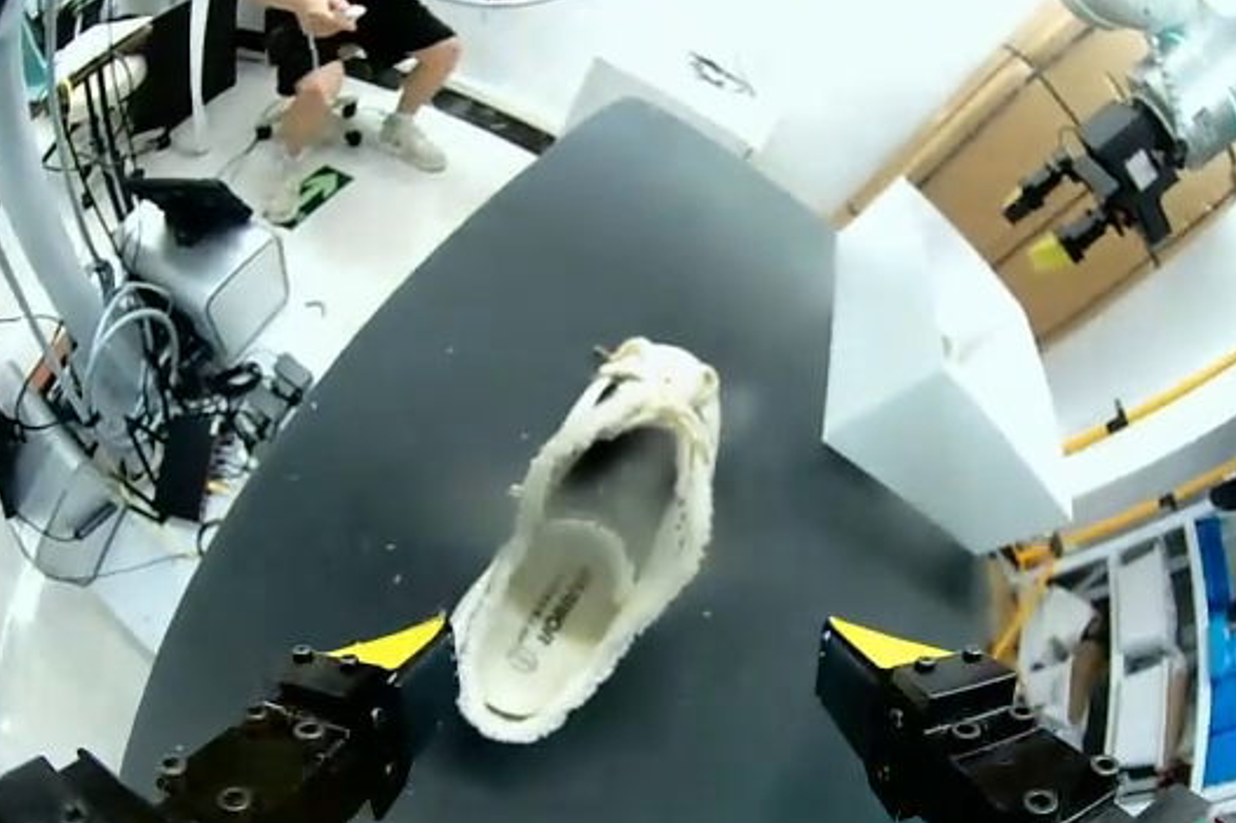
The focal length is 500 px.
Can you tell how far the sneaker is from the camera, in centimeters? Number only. 27
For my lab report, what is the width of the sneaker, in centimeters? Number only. 8
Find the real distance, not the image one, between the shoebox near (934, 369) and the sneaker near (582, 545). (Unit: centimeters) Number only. 29
